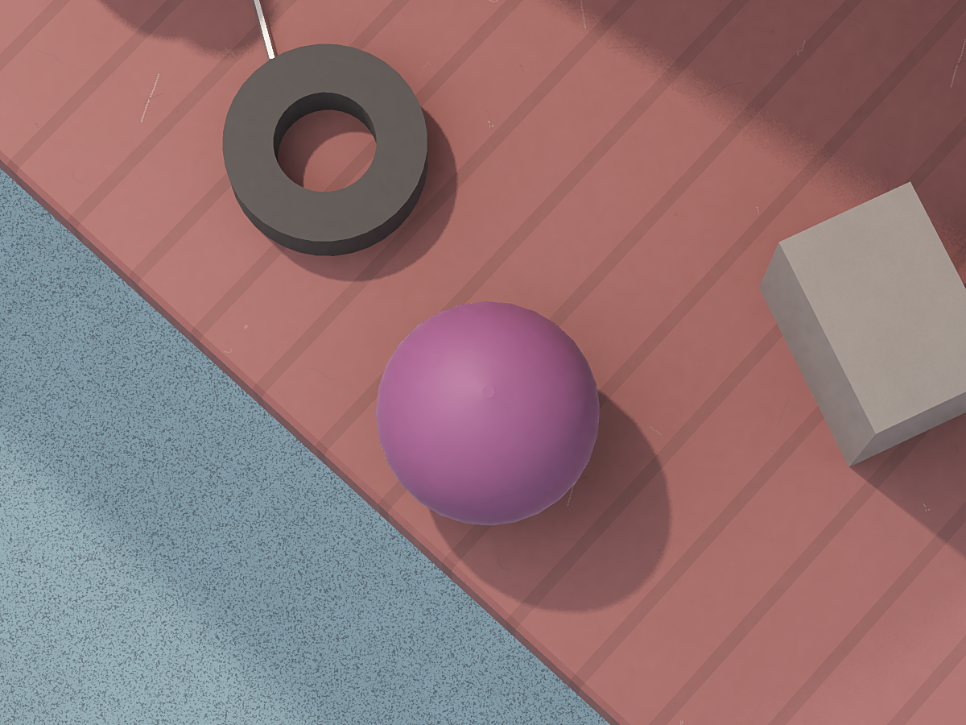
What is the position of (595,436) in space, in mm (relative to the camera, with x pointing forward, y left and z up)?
(822, -33, -22)

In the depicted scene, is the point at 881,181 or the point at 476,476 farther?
the point at 881,181

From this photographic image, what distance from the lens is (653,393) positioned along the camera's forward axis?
2.835 feet

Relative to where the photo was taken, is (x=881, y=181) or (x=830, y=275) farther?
(x=881, y=181)

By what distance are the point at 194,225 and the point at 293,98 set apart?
0.051 m

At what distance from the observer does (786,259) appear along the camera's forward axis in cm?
81.4

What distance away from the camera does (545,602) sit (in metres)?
0.851

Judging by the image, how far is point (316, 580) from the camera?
1727 millimetres

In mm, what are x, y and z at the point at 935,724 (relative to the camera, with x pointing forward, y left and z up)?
(844, -137, -110)

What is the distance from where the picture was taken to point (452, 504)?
811mm

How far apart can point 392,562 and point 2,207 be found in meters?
0.339

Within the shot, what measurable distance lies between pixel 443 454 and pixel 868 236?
14.0 cm

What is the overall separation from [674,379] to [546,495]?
7.4 cm

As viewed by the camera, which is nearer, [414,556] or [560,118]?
[560,118]

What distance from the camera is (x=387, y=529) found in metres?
1.733

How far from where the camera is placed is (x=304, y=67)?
865 millimetres

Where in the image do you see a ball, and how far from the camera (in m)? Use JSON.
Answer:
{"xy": [488, 412], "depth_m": 0.795}

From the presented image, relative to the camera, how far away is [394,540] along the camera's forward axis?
173.2 cm
